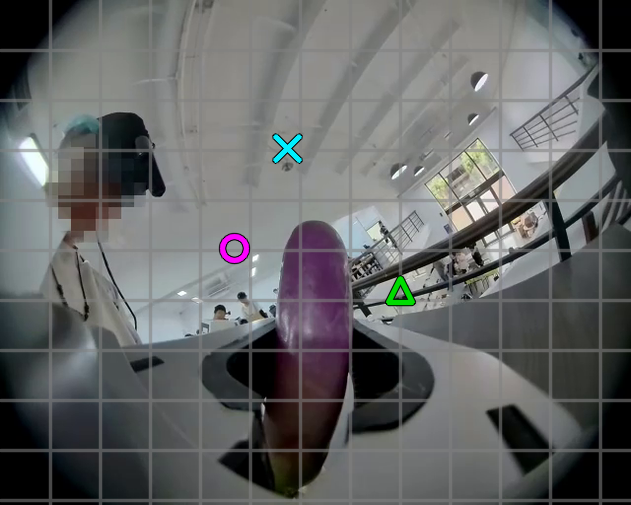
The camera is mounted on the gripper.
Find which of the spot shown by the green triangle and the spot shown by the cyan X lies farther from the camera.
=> The spot shown by the green triangle.
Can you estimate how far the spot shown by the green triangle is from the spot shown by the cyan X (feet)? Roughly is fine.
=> 15 ft.
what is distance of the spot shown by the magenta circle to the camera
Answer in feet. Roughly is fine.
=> 8 ft.
